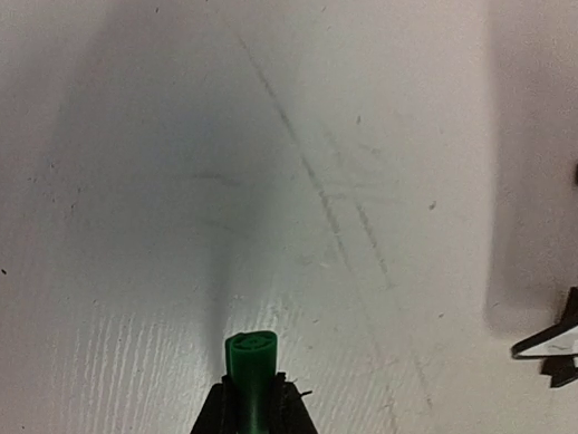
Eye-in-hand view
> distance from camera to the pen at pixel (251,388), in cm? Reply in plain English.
From where the picture was taken, the pen at pixel (251,388) is about 8.7 centimetres away.
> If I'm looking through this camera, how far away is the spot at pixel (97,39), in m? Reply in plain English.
The spot at pixel (97,39) has a depth from the camera of 0.160 metres.
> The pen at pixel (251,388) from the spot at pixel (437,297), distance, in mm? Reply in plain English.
The spot at pixel (437,297) lies at a distance from the pen at pixel (251,388) of about 153 millimetres.
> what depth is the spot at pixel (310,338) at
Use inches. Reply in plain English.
The range from the camera to the spot at pixel (310,338) is 7.4 inches.
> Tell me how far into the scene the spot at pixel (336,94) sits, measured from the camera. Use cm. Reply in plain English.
The estimated depth of the spot at pixel (336,94) from the camera is 19.0 centimetres.
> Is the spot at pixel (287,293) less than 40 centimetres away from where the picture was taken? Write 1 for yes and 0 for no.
1
